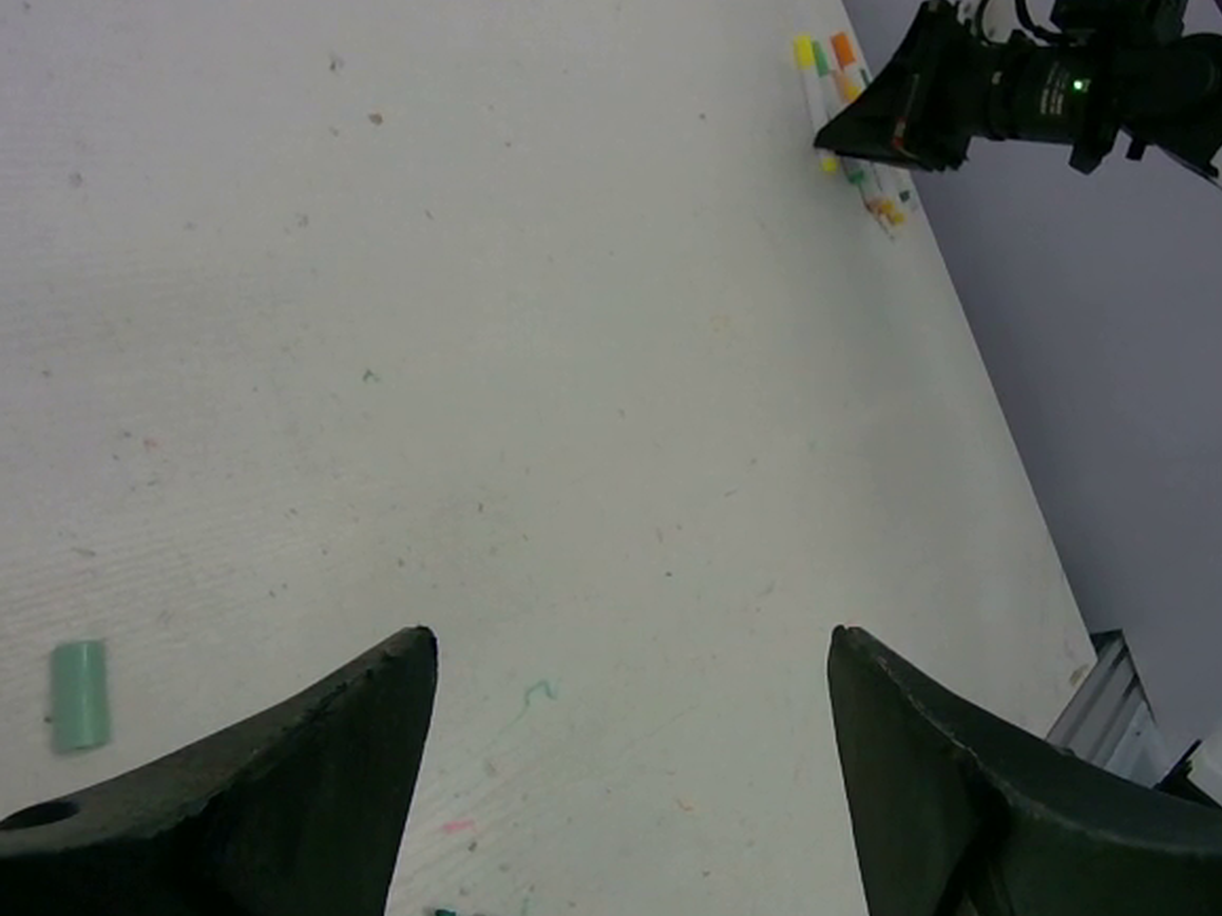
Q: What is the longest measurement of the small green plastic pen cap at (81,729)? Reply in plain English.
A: I make the small green plastic pen cap at (81,729) about 1.2 inches.
